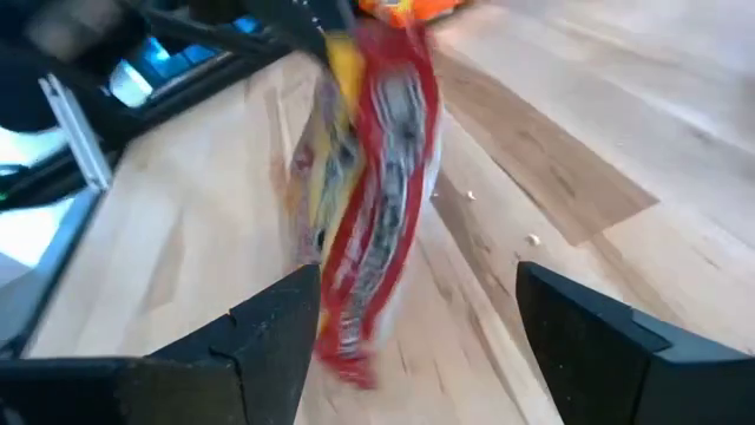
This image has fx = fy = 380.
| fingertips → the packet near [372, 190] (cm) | 3.3 |
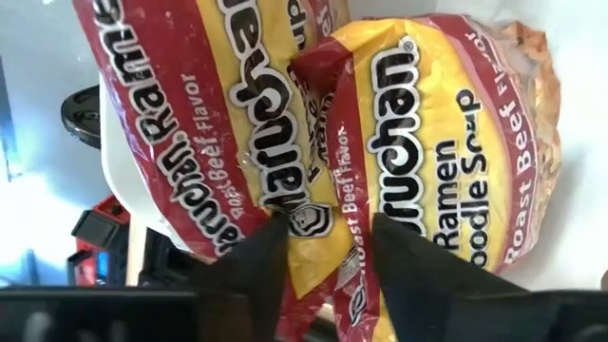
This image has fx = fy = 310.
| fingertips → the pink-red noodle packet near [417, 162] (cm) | 3.6 |
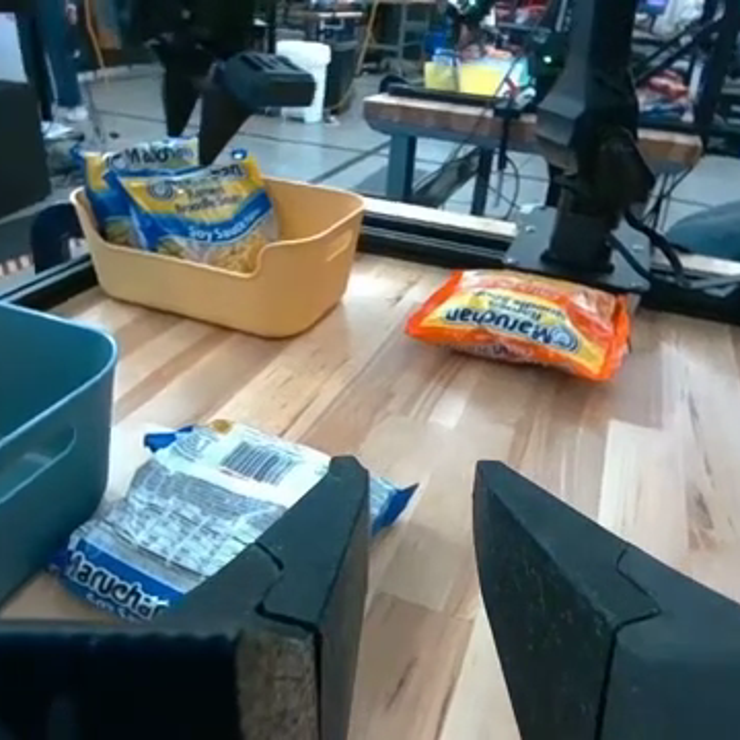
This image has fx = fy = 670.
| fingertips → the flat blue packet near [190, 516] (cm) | 19.1 |
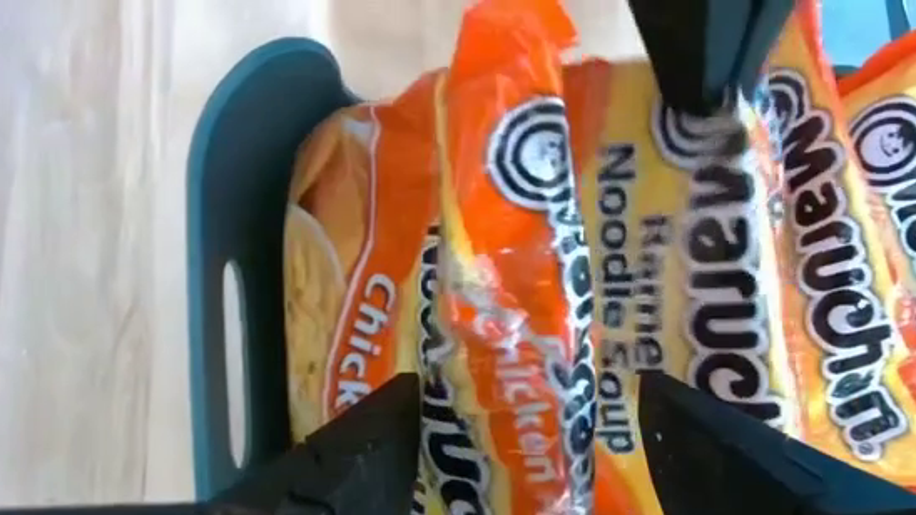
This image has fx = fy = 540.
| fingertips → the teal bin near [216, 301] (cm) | 6.8 |
